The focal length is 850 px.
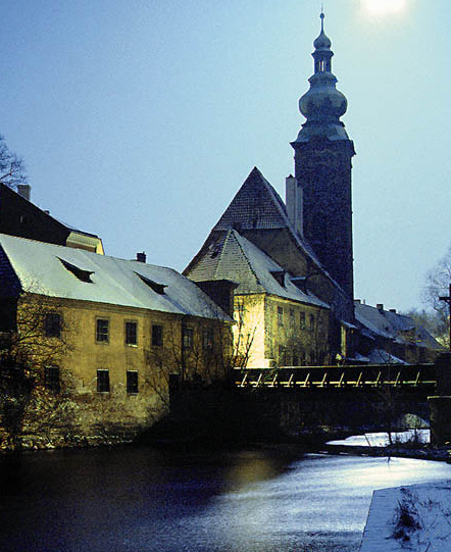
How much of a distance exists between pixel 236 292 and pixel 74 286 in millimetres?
14998

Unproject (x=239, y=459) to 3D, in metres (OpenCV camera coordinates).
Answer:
(0.51, 6.86, 31.88)

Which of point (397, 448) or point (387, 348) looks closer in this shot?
point (397, 448)

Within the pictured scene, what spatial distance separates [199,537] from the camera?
1586cm

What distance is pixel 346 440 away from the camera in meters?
42.0

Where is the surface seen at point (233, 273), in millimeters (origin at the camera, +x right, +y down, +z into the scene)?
(462, -123, 51664)

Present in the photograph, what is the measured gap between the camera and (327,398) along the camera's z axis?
4015cm

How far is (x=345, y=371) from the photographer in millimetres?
42696

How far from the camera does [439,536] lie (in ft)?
38.1

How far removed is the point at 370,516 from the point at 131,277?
30981mm

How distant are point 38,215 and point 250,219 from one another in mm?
17323

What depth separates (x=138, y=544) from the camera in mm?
15177

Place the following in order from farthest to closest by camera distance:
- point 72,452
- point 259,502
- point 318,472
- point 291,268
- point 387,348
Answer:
1. point 387,348
2. point 291,268
3. point 72,452
4. point 318,472
5. point 259,502

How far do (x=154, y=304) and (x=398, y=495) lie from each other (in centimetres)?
2656

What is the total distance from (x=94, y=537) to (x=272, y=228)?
44411 millimetres

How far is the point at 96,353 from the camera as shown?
37.3 meters

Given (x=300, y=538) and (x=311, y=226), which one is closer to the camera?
(x=300, y=538)

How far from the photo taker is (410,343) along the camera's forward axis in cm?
6962

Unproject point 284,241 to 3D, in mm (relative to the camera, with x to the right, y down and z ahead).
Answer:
(4055, -2397, 59115)

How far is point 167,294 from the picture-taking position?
148 feet

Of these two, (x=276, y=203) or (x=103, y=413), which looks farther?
(x=276, y=203)

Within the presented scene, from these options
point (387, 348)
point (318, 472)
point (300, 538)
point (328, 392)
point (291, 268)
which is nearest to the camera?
point (300, 538)

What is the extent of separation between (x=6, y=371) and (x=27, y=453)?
307cm
